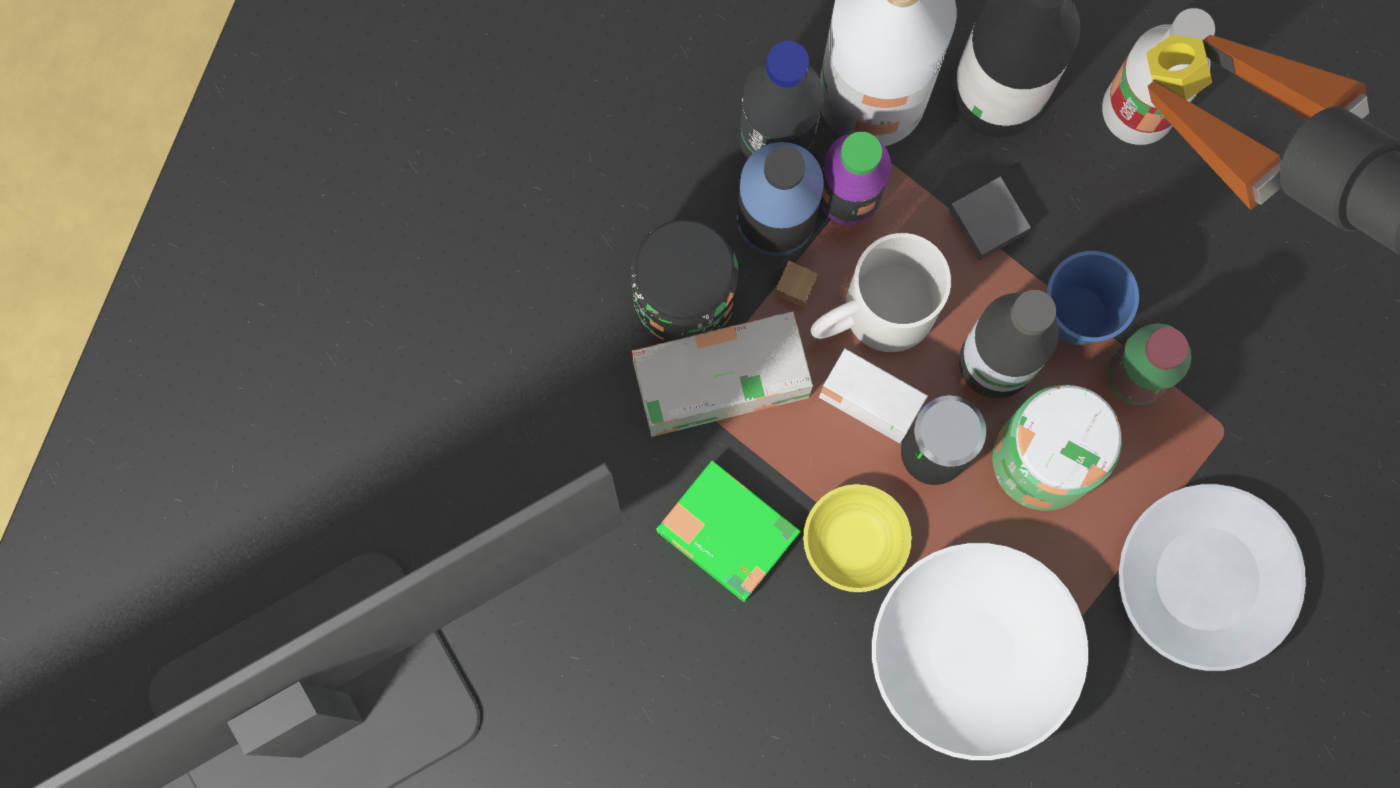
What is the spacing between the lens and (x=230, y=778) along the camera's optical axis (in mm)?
2057

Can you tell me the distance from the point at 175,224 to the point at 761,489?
512 millimetres

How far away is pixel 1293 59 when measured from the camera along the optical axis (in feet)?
7.07

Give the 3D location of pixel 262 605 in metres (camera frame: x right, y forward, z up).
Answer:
(-0.342, 2.086, -0.165)

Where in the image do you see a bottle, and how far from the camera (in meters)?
(1009, 343), 1.944 meters

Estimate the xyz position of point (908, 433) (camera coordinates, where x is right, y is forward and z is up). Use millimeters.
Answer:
(159, 2038, -30)

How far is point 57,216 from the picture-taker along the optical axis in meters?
2.76

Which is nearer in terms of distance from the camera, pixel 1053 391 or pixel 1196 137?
pixel 1196 137

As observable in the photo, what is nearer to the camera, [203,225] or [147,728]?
[147,728]

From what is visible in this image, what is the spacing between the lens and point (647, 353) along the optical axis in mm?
2046

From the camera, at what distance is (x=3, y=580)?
2.09m

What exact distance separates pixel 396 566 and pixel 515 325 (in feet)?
0.70

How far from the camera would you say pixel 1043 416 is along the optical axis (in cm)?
196.6

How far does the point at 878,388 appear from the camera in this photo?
204.6cm

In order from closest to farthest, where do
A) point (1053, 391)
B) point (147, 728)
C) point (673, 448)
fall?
point (147, 728), point (1053, 391), point (673, 448)

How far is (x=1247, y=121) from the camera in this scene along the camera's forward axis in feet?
7.04

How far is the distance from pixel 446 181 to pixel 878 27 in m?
0.42

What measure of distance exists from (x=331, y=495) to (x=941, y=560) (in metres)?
0.48

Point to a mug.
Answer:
[893,294]
